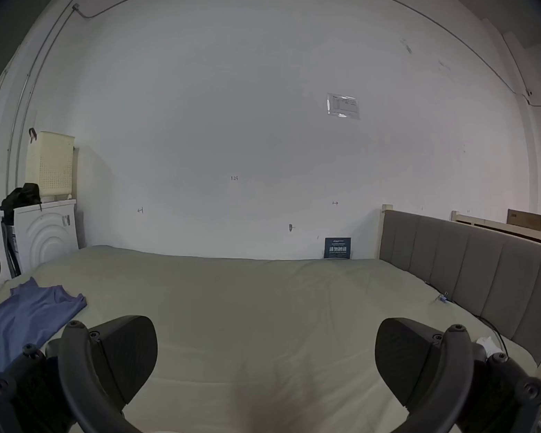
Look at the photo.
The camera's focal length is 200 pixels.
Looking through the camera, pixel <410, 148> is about 114.1 cm away.
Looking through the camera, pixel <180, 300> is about 59.3 cm away.
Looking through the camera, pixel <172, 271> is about 83.4 cm away.
